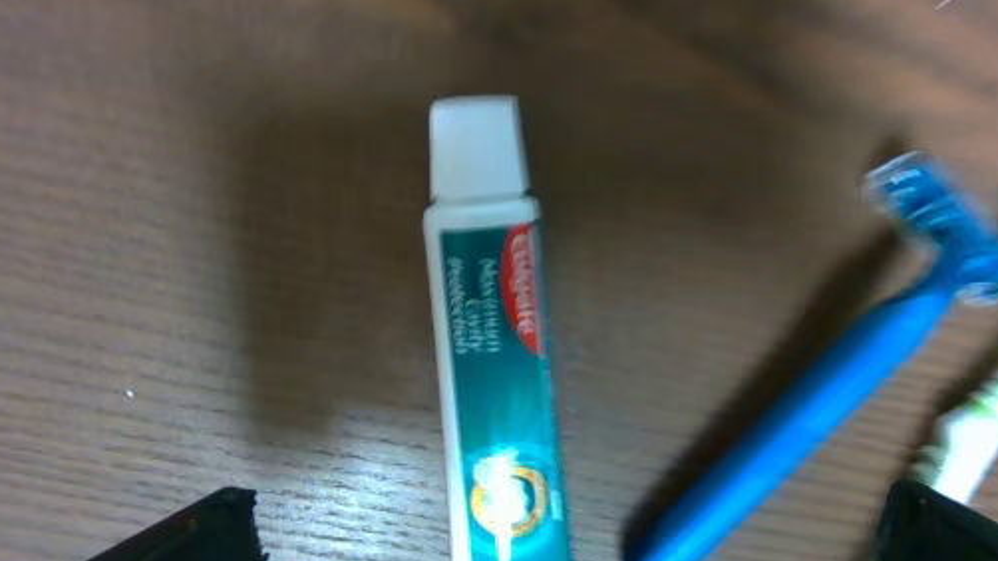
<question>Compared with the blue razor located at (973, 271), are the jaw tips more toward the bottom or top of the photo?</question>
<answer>The jaw tips are nearer the bottom of the photo than the blue razor located at (973, 271).</answer>
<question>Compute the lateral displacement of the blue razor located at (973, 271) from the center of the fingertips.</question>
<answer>Looks like 9.7 cm to the right.</answer>
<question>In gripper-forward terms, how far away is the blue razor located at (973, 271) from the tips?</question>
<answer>The blue razor located at (973, 271): 6.4 cm.</answer>
